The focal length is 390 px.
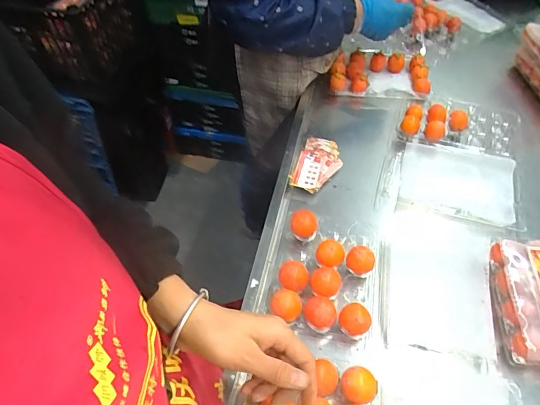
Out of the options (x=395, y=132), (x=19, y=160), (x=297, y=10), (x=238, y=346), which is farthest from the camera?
(x=395, y=132)

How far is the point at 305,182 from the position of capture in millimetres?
700

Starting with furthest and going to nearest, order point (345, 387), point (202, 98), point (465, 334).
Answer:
1. point (202, 98)
2. point (465, 334)
3. point (345, 387)

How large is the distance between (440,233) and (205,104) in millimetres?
1210

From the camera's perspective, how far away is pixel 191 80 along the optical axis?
1.547m

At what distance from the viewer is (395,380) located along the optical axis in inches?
19.62

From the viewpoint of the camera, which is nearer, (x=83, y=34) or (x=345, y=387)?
(x=345, y=387)

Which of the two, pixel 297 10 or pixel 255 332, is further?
pixel 297 10

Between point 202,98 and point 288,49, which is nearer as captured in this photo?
point 288,49

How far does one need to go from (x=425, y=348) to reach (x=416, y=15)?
0.884 m

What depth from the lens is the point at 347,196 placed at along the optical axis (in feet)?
2.289

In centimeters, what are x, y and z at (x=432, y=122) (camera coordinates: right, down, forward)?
(32.2, -15.7, 74.7)

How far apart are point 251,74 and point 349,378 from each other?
61.4 centimetres

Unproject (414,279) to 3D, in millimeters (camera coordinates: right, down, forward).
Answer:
(221, 118, 574)

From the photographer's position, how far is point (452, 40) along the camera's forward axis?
1002 mm

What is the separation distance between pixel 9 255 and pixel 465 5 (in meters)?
1.312

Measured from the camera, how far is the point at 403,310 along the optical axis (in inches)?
21.57

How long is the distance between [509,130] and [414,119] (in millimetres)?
205

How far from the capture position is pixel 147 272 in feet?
1.201

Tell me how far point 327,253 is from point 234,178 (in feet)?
4.161

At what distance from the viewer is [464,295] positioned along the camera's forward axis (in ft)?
1.780

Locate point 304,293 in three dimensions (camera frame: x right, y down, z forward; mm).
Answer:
(51, 134, 569)

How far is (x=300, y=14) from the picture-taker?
66.6 centimetres
